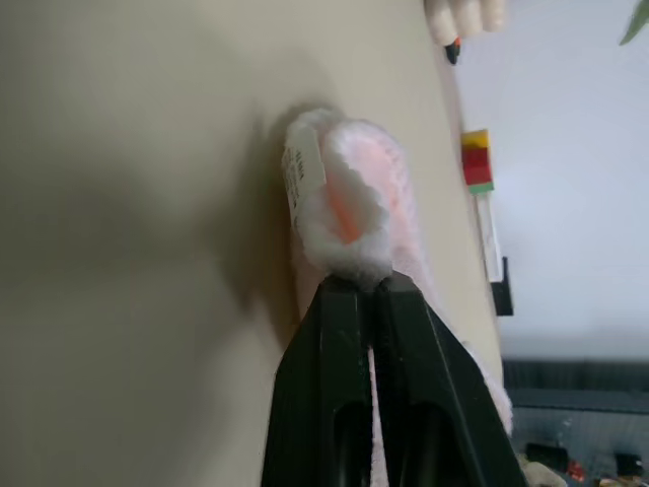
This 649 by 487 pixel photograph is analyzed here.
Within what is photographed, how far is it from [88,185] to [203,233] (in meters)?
0.024

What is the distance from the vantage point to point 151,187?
0.261 ft

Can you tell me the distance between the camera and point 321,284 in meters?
0.082

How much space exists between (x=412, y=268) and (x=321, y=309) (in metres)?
0.090

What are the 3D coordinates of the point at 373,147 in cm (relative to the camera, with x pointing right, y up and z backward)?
(1.7, 3.5, -14.0)

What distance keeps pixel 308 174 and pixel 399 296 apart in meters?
0.039

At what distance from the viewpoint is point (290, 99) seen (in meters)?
0.127

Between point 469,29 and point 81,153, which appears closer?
point 81,153

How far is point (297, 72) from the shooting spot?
0.436 feet

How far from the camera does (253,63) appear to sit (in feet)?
0.366

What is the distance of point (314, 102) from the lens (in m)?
0.142

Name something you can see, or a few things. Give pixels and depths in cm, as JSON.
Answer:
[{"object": "white sewn-in tag", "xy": [300, 180], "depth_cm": 9.6}]

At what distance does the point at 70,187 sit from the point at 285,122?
7.0 centimetres

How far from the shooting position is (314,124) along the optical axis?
11.6 centimetres

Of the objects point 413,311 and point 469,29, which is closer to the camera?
point 413,311

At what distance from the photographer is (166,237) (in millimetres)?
80

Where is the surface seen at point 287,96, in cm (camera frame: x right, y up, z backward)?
(-1.2, 4.7, -12.6)
